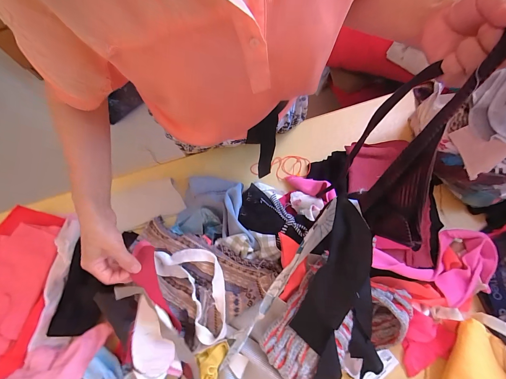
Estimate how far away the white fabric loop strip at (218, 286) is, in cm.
50.6
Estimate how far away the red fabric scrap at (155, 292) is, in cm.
43.3
